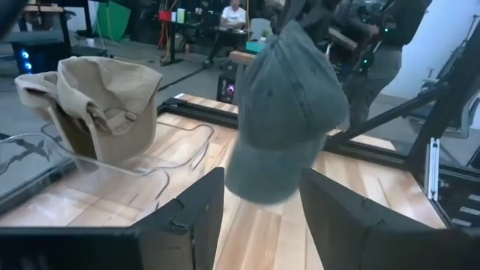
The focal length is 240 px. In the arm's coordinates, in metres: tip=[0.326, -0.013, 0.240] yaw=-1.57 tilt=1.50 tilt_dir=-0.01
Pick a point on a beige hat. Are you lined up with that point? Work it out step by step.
Beige hat: at (102, 124)
Going straight down, the gripper lands: below the image
Gap right in the image ≈ -0.236 m
Gap up in the image ≈ 0.291 m
Image right, in the arm's axes = (cos(yaw), sin(yaw)) = (cos(-1.57), sin(-1.57)) = (0.001, -1.000)
Image up, in the arm's axes = (-sin(yaw), cos(yaw)) = (1.000, 0.001)
Move = gap right × image right + gap up × image up = -0.236 × (0.001, -1.000) + 0.291 × (1.000, 0.001) = (0.291, 0.236) m
Target = tip + move = (0.326, -0.013) + (0.291, 0.236) = (0.617, 0.223) m
Length of the move = √(0.291² + 0.236²) = 0.375 m
Lined up (within 0.02 m)? 0.375 ≥ 0.02, so no
